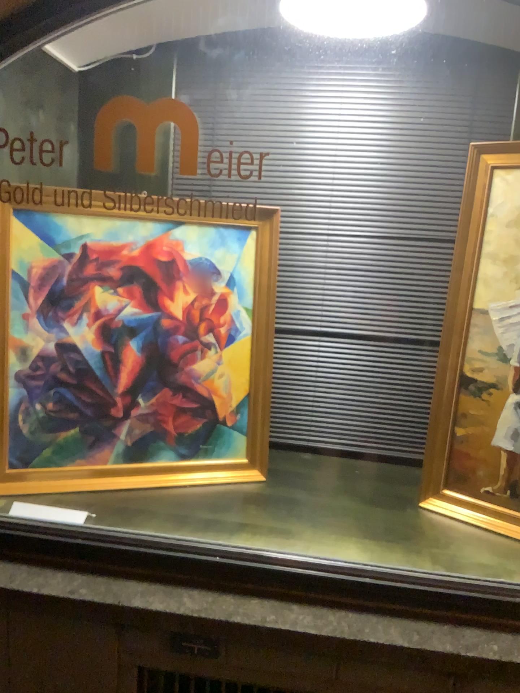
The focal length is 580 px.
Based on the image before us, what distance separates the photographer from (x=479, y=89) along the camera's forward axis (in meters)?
2.01

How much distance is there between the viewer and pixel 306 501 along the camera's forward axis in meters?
1.82

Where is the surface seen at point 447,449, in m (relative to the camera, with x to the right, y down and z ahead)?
(0.57, 0.34, 1.77)

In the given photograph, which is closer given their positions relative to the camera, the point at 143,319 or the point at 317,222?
the point at 317,222

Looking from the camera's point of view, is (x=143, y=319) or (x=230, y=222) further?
(x=143, y=319)

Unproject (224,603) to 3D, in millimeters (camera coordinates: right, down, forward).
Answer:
(-78, 607, 1338)

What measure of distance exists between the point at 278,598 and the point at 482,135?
164 centimetres

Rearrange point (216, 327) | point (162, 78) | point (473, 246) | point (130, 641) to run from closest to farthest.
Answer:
point (473, 246)
point (130, 641)
point (216, 327)
point (162, 78)

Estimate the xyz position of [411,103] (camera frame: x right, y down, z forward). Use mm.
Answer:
(526, -814, 2012)

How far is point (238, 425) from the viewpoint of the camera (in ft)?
5.71

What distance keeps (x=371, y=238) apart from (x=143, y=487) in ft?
2.87

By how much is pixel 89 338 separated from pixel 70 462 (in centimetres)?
39

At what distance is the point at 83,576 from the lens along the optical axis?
139cm

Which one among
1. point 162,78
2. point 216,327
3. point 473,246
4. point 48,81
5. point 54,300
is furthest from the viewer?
point 162,78

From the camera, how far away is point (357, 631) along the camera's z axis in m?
1.29

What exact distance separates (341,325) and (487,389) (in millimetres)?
648

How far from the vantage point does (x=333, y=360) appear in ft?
5.93

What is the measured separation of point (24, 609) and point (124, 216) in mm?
985

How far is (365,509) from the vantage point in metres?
1.78

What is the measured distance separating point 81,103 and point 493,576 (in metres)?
2.02

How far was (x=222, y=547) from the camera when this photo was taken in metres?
1.46

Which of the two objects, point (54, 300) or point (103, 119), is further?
point (54, 300)

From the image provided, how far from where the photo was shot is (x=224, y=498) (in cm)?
178
